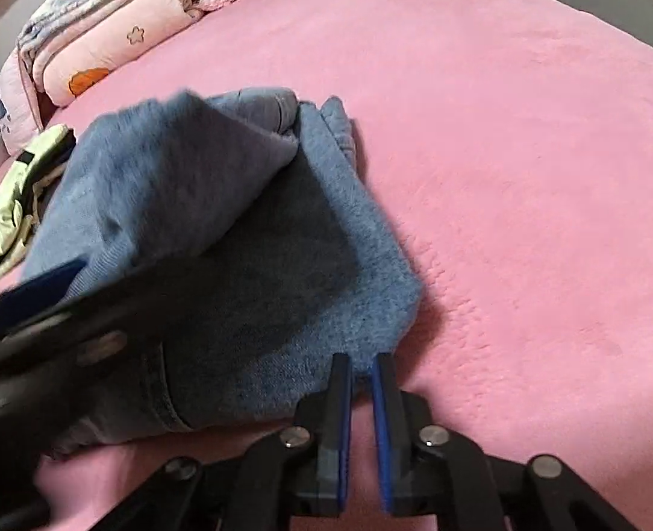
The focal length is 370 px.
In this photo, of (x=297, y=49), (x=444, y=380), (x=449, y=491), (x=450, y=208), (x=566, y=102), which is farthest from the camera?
(x=297, y=49)

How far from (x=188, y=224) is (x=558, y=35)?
0.400m

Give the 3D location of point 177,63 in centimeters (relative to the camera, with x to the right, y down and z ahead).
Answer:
(-33.5, -43.7, 67.0)

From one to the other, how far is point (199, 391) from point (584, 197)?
21.1 cm

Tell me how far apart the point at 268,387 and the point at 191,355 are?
0.040 m

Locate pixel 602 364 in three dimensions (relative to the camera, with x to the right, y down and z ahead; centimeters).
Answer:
(10.6, 3.9, 10.9)

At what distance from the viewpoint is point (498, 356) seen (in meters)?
0.130

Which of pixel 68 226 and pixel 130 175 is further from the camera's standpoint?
pixel 68 226

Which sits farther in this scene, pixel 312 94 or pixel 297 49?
pixel 297 49

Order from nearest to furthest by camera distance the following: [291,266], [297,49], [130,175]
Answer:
1. [130,175]
2. [291,266]
3. [297,49]

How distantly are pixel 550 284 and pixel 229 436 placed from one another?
0.515 feet

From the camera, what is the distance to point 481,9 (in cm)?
36.5

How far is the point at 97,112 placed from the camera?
0.712 metres

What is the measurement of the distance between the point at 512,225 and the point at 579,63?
0.220 metres

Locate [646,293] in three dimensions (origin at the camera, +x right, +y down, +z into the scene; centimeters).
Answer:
(13.9, 1.2, 11.5)

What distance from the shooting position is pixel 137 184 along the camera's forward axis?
92 millimetres

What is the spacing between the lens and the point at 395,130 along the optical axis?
24.3cm

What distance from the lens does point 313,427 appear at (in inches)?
3.42

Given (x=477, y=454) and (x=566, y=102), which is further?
(x=566, y=102)

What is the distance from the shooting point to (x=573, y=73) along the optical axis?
22.5 cm

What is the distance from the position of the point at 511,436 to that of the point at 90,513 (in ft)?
0.729

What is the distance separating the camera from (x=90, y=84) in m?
1.005

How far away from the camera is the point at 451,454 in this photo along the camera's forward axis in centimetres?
6.9
